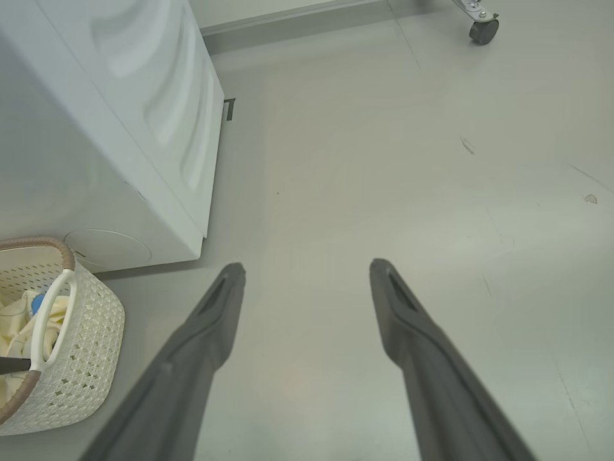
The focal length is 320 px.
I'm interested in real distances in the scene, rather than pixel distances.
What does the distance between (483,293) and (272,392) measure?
29.9cm

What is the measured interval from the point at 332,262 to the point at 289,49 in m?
0.631

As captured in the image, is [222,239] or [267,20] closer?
[222,239]

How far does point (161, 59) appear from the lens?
42.3 cm

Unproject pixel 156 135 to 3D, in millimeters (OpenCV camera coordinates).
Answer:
(-187, -117, 390)

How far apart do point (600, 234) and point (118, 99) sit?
2.068ft

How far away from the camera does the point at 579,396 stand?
340 mm

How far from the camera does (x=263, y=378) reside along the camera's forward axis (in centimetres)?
39.8

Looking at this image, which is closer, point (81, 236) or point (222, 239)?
point (81, 236)

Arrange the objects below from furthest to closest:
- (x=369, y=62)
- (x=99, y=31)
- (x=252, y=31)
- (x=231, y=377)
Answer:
(x=252, y=31) → (x=369, y=62) → (x=231, y=377) → (x=99, y=31)

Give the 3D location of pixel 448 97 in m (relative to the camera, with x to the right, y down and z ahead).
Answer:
(0.283, -0.266, 0.633)

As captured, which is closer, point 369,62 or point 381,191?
point 381,191

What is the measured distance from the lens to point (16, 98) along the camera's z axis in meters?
0.235

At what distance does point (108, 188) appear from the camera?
12.99 inches

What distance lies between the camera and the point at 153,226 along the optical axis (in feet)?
1.294

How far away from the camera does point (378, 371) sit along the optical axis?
38.3 cm

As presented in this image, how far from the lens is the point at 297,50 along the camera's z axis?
0.812 m

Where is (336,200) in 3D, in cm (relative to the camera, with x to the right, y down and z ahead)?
(4.8, -5.1, 53.5)

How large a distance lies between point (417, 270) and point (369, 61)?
21.23 inches

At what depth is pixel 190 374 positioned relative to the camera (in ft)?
0.238

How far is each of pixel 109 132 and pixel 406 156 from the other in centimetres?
45.3

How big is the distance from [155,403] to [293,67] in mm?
828

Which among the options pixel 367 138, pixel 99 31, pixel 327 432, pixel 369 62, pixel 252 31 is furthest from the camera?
pixel 252 31
